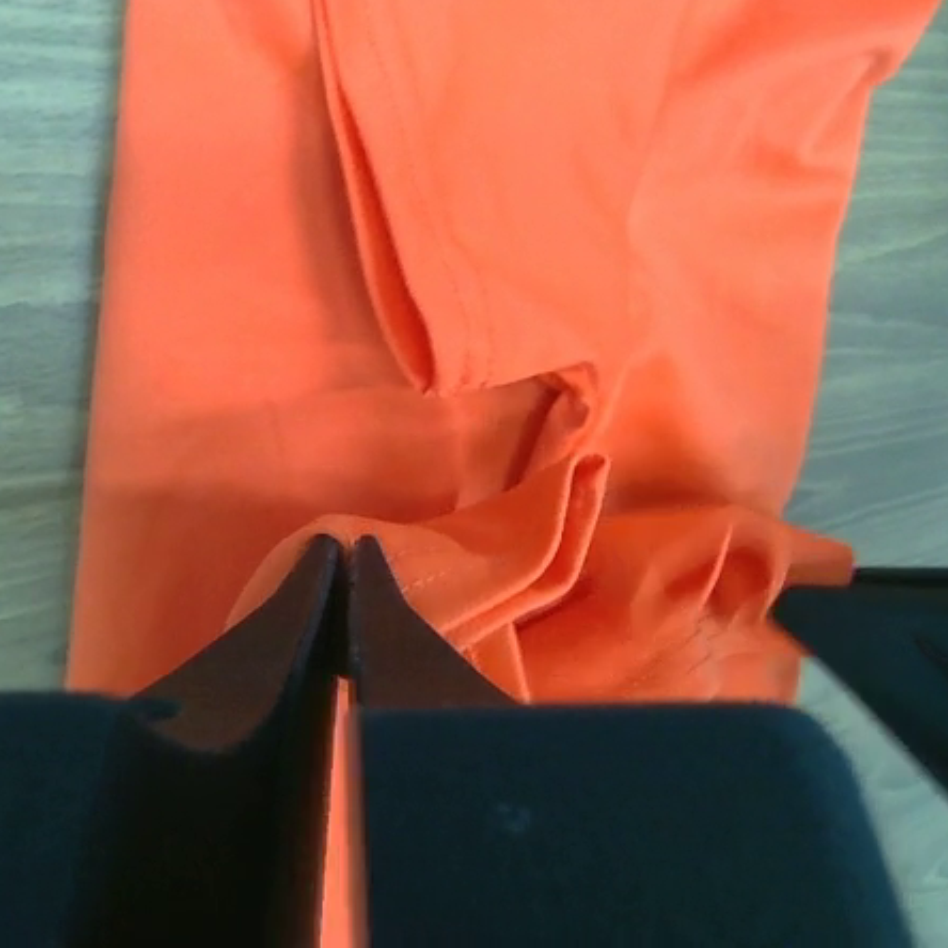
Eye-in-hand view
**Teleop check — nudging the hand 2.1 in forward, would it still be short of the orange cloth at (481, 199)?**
Yes.

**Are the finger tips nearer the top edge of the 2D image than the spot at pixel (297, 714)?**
Yes.

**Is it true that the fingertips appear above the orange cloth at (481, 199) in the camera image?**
No.

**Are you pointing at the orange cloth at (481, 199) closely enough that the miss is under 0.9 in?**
No.

